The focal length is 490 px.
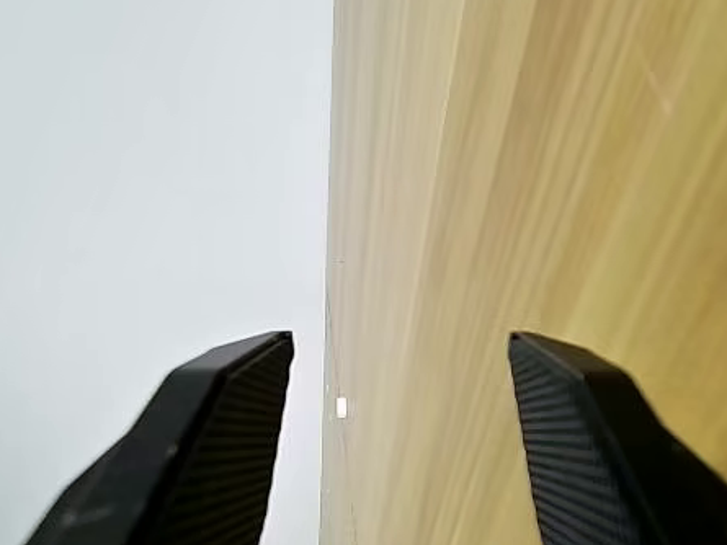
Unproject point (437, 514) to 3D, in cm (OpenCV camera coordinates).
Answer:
(4.3, 14.0, 28.1)

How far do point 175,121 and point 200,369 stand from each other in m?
0.59

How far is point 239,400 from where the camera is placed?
0.246 feet

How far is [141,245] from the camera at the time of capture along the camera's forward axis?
664mm

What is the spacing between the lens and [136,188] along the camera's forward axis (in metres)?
0.63

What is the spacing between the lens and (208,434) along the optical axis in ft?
0.21

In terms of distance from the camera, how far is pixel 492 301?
0.20 m

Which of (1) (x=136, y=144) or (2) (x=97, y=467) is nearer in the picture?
(2) (x=97, y=467)

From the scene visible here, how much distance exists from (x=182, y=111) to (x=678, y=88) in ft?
1.88

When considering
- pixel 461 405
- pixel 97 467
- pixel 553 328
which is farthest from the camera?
pixel 461 405

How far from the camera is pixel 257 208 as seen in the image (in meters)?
0.67

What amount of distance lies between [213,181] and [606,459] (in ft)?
2.09

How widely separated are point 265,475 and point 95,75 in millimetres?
605

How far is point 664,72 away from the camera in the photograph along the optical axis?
0.401 feet

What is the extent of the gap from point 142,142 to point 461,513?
0.55 metres

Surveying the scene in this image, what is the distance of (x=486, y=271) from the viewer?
8.12 inches

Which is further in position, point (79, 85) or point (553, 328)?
point (79, 85)

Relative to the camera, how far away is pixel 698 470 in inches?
2.30

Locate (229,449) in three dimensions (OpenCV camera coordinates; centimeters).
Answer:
(-1.9, 2.5, 7.2)

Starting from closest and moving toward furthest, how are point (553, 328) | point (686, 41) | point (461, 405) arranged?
point (686, 41) → point (553, 328) → point (461, 405)

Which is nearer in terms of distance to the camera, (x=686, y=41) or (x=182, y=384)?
(x=182, y=384)

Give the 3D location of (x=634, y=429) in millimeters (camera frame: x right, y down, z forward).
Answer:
(35, 21, 62)
